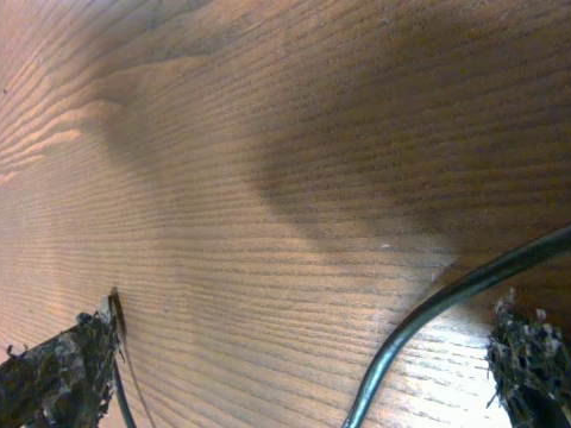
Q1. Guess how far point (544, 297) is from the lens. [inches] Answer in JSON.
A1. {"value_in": 3.4}

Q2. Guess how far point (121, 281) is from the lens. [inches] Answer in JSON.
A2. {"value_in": 9.2}

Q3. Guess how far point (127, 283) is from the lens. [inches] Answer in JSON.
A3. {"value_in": 9.0}

